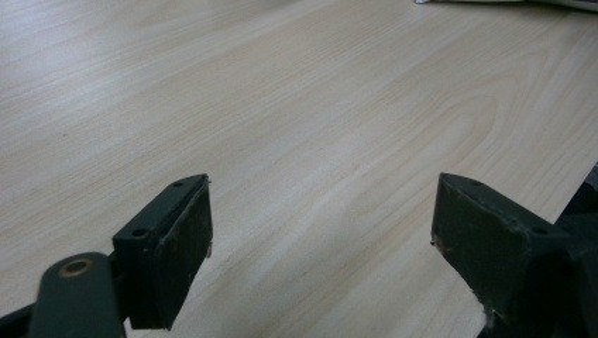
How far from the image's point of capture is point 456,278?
12.7 centimetres

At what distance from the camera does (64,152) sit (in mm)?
141

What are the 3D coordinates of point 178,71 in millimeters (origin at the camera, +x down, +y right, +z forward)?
(-57, -70, 176)

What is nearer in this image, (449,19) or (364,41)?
(364,41)

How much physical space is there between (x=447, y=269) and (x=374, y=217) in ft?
0.121

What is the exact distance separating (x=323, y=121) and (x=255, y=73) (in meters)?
0.052

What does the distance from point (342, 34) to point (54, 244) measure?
0.650 ft

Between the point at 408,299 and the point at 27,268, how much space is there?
146 millimetres

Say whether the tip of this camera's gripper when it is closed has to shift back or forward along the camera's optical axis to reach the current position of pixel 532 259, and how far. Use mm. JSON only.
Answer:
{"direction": "back", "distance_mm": 52}

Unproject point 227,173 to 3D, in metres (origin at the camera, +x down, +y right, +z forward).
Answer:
(0.002, -0.033, 0.143)

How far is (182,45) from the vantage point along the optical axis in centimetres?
18.8

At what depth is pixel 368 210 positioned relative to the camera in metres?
0.140

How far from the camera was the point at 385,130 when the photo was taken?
16.7cm

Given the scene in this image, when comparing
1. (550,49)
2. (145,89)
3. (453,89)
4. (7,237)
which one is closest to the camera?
(7,237)

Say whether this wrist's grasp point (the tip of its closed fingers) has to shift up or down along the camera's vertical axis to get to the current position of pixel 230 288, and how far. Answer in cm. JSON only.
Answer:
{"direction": "down", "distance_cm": 3.8}

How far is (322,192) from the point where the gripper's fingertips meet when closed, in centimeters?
3.0

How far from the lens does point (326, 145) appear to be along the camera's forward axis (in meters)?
0.158

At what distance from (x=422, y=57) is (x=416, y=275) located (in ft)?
0.486

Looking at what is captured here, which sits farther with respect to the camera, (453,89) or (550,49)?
(550,49)

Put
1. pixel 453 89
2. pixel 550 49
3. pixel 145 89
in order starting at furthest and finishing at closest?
pixel 550 49 > pixel 453 89 > pixel 145 89

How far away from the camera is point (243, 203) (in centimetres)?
13.6

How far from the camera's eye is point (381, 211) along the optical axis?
0.141 m

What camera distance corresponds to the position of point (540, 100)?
0.637ft

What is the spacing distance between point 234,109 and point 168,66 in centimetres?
5.1

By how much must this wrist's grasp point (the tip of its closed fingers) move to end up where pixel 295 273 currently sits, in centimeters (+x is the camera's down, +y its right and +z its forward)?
(3.4, -1.1, 0.9)

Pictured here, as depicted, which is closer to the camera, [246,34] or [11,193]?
[11,193]

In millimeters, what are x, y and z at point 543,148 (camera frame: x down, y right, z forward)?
(-12, 139, 172)
